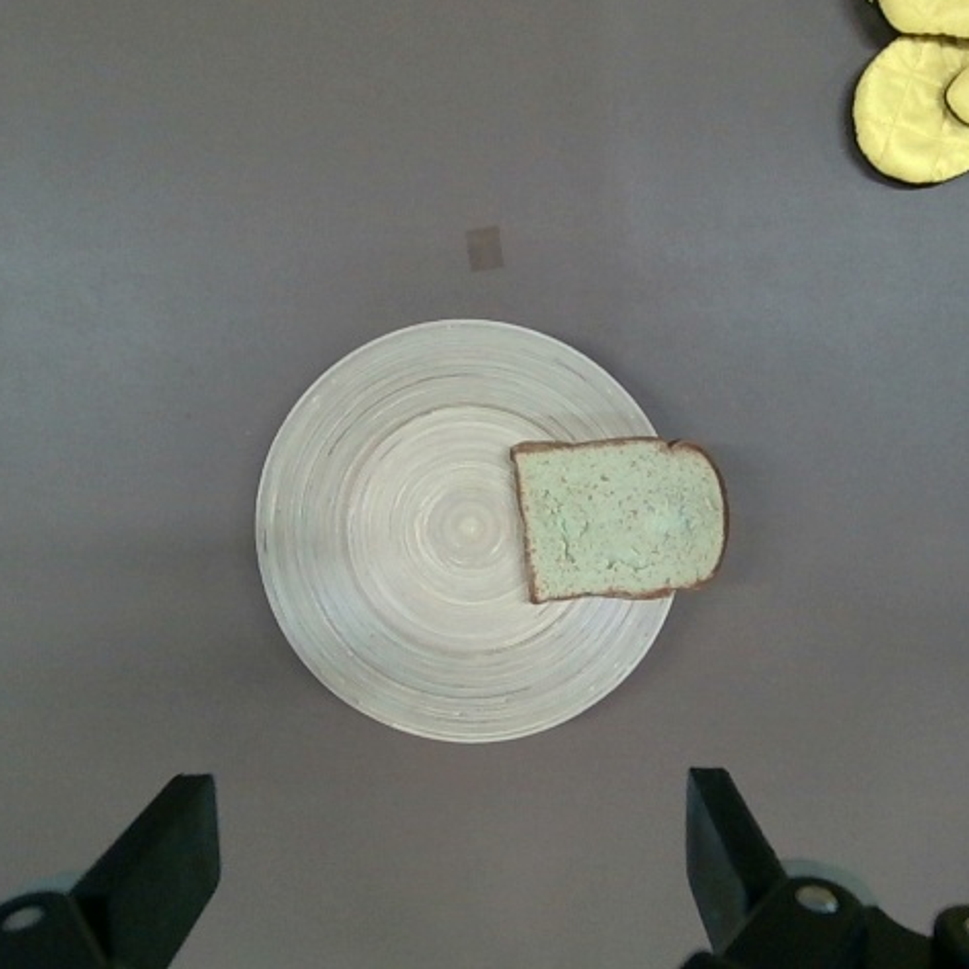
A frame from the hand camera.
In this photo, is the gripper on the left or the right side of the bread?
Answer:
left
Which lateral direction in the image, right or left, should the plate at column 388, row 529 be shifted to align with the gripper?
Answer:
right
